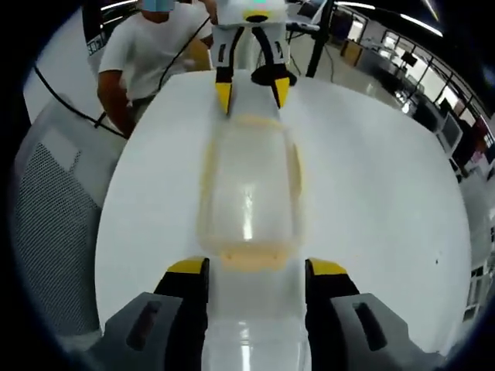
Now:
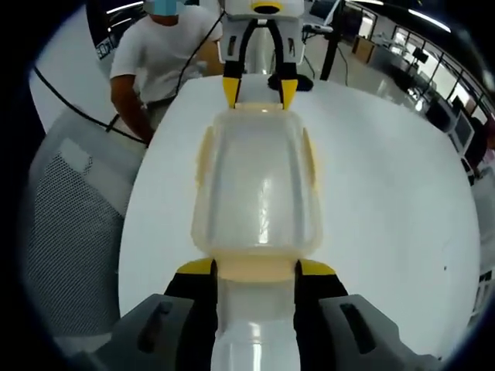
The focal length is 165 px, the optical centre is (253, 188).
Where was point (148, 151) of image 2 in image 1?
[128, 145]
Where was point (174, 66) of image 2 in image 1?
[161, 62]
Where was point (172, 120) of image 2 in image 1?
[156, 114]
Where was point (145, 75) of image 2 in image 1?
[132, 71]
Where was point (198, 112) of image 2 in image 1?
[182, 105]
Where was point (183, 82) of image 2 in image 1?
[167, 78]
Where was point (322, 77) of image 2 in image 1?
[307, 74]
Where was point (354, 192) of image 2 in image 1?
[341, 184]
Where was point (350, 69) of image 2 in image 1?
[337, 69]
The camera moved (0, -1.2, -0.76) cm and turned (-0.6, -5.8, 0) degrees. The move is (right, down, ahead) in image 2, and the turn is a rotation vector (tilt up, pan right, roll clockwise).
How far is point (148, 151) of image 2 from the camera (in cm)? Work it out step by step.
Same point in image 1: (128, 145)
Lens distortion: too large to triangulate
Estimated depth ≈ 23.6 cm
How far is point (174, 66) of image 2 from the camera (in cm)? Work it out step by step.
Same point in image 1: (161, 62)
Lens distortion: too large to triangulate
Estimated depth ≈ 50.7 cm
